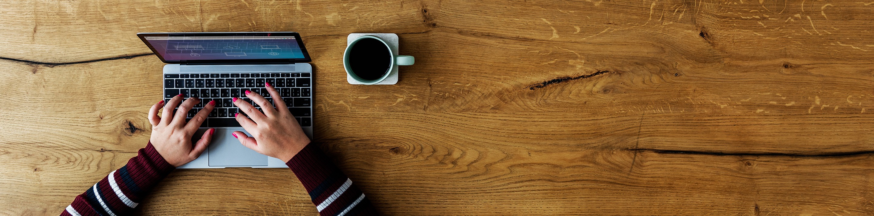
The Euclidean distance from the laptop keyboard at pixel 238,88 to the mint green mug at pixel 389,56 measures thirty centimetres.
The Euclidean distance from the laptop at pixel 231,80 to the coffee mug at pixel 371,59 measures twenty-eight centimetres.
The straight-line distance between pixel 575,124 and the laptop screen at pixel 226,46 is sixty-nine centimetres.
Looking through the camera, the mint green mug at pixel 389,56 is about ninety-eight centimetres away.
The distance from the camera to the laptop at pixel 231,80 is one hundred centimetres.
